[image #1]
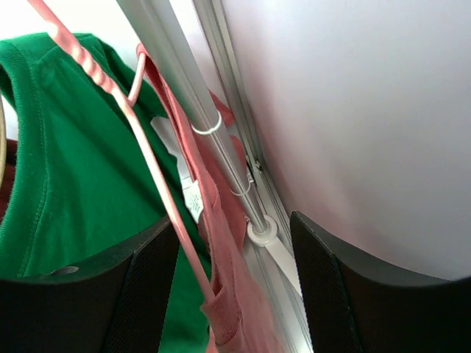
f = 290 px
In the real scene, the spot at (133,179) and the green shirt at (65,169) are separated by 8.1 centimetres, point to point.
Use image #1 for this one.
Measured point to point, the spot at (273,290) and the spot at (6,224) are 45.4 centimetres apart.
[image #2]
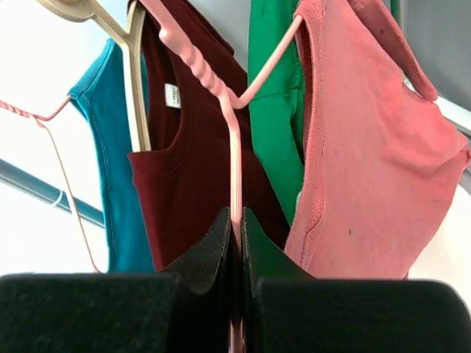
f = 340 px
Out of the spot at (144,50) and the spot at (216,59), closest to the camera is the spot at (144,50).
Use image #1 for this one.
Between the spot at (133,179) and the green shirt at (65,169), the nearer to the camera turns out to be the green shirt at (65,169).
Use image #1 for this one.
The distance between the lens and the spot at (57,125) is 18.3 centimetres.
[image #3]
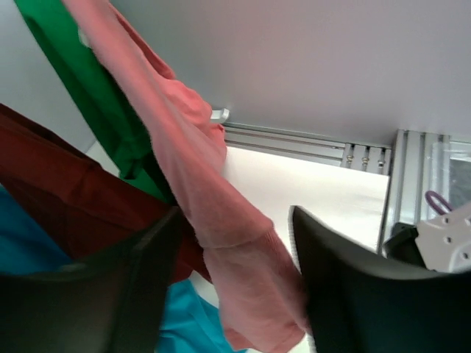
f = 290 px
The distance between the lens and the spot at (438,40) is 41.3 centimetres.
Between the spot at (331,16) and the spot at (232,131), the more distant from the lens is the spot at (232,131).
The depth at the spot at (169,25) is 58.0 centimetres.
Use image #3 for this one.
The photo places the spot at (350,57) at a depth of 48.3 centimetres.
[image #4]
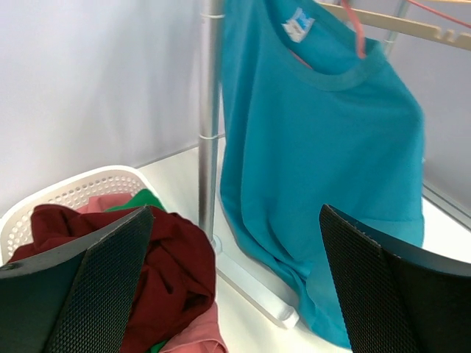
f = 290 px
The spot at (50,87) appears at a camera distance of 47.4 centimetres.
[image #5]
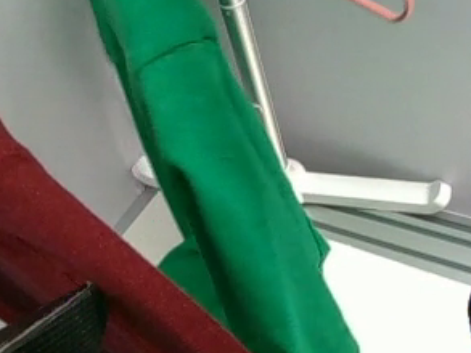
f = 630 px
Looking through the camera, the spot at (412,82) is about 58.1 centimetres away.
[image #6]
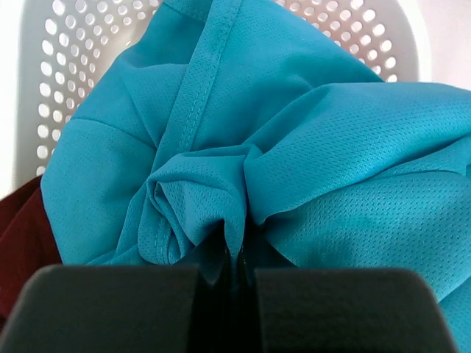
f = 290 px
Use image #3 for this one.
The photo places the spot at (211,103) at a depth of 71.8 centimetres.
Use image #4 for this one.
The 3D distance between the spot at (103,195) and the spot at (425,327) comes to 52.3 centimetres.
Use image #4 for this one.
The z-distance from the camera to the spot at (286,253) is 44.7 centimetres.
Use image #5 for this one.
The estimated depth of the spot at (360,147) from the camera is 68.7 centimetres.
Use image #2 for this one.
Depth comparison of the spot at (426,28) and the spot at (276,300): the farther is the spot at (426,28).
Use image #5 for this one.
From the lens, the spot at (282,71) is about 67.1 centimetres away.
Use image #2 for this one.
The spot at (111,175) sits 32.9 centimetres from the camera.
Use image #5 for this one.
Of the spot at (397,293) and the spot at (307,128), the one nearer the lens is the spot at (397,293).
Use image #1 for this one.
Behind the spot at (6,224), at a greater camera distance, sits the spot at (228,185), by 17.7 centimetres.
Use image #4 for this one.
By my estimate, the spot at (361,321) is 10.1 centimetres from the camera.
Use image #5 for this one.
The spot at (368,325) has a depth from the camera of 56.7 centimetres.
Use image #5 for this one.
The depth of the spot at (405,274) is 59.3 centimetres.
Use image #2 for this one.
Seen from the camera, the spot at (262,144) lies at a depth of 23.0 centimetres.
